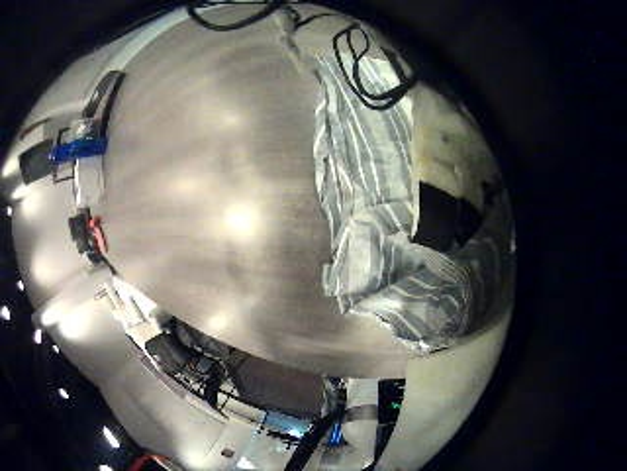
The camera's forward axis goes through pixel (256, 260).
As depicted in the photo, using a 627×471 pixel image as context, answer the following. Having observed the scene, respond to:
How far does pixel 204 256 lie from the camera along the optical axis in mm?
240

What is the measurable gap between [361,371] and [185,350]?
4.674ft

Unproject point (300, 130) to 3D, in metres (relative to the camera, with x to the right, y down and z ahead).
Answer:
(0.048, -0.137, 0.116)

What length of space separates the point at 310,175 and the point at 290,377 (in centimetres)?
239.8

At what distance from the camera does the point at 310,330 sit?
0.211m

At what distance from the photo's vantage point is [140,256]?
0.358 m

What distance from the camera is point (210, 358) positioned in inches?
50.99

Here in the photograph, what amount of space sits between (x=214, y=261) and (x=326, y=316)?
7.54 inches

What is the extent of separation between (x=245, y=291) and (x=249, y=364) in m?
2.287

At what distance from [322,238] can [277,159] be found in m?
0.101

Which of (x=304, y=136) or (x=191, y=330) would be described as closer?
(x=304, y=136)

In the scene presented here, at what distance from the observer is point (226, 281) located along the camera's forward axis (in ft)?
0.795

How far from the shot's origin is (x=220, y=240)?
213 millimetres

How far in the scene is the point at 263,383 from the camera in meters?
2.074

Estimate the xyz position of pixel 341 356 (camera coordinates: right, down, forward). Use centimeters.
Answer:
(15.3, 16.7, 20.5)

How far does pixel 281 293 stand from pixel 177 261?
21.7cm

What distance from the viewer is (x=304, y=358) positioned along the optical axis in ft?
0.795

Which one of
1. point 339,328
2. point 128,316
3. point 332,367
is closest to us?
point 339,328

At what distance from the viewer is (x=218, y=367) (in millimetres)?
1238

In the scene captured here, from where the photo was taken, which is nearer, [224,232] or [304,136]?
[304,136]

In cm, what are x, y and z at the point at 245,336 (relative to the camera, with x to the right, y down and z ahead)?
(-1.9, 15.7, 28.4)

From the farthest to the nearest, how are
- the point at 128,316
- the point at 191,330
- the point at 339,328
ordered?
the point at 128,316 → the point at 191,330 → the point at 339,328

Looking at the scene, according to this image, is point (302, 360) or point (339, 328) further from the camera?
point (302, 360)
